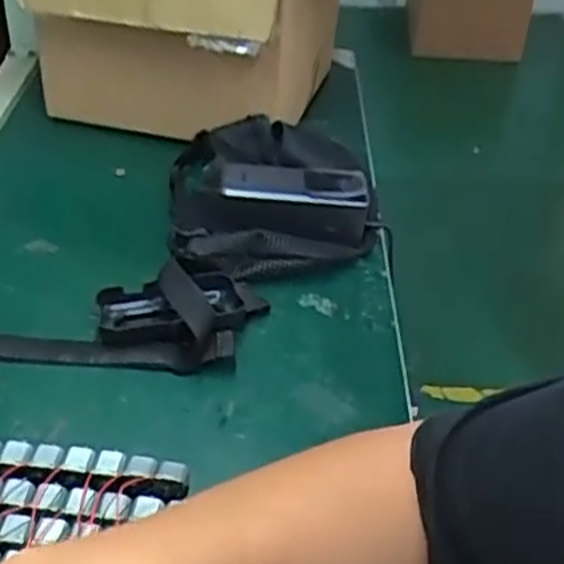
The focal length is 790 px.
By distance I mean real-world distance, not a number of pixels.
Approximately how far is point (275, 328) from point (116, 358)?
0.130 metres

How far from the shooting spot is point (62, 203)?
2.421 ft

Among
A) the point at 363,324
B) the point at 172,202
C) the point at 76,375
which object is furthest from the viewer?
the point at 172,202

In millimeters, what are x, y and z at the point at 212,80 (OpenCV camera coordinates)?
(-67, -195, 775)

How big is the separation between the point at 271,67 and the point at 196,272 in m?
0.275

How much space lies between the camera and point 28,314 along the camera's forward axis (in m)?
0.623

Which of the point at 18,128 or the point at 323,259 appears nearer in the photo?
the point at 323,259

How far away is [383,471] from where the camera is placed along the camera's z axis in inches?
14.84

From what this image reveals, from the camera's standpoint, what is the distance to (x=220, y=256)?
2.135 ft

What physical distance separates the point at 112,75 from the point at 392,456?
545mm

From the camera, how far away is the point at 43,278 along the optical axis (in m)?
0.659

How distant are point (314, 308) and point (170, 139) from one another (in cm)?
30.8

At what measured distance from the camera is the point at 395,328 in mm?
653

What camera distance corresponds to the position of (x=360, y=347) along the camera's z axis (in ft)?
2.059

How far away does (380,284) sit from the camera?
69.7cm

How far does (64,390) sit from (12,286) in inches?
5.65

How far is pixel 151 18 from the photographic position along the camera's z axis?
0.756m

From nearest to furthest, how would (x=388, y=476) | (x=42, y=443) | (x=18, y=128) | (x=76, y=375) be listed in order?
1. (x=388, y=476)
2. (x=42, y=443)
3. (x=76, y=375)
4. (x=18, y=128)

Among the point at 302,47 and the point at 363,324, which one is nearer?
the point at 363,324

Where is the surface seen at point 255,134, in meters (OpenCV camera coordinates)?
(-0.027, -0.149, 0.806)

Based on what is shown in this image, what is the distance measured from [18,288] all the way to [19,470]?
0.688 ft

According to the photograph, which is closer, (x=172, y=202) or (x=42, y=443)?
(x=42, y=443)

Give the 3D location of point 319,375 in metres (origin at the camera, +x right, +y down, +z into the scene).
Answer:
(0.028, 0.069, 0.584)
